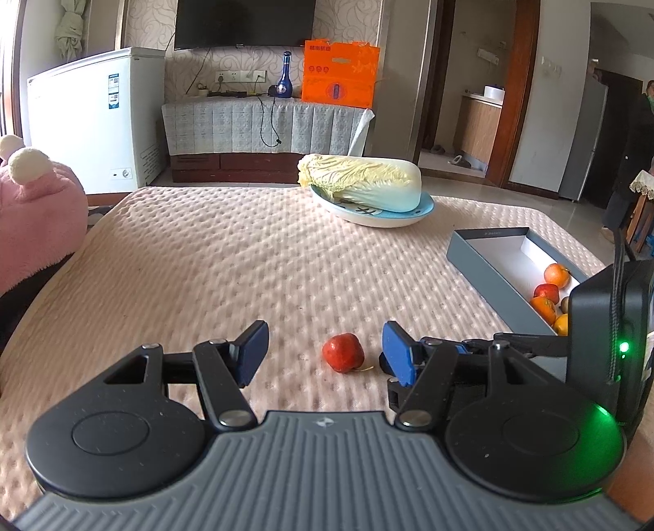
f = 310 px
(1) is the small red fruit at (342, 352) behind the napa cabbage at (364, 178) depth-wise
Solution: No.
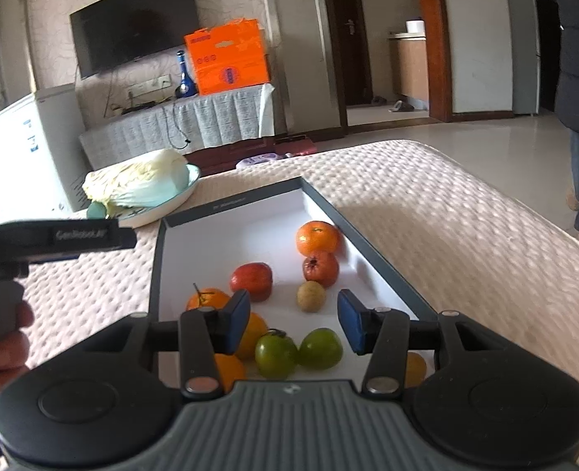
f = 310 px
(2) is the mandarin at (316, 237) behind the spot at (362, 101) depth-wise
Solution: No.
